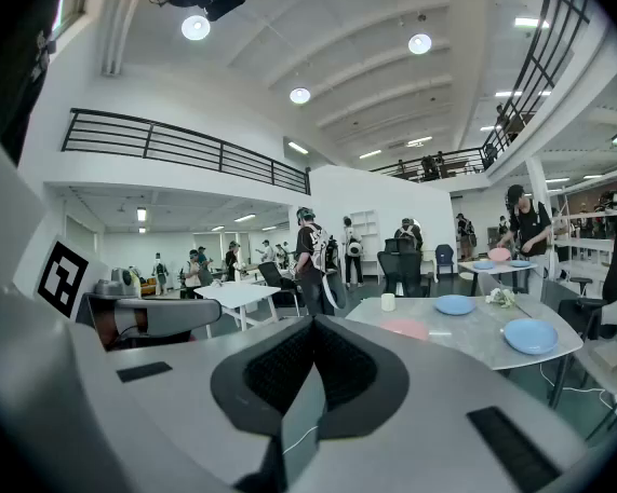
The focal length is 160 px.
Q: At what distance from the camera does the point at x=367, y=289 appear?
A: It's roughly 3470 mm from the lens.
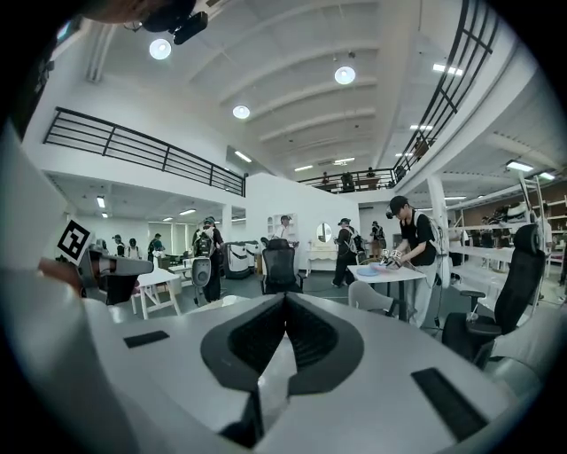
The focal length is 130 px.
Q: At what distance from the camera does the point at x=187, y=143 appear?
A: It's roughly 3079 mm from the lens.
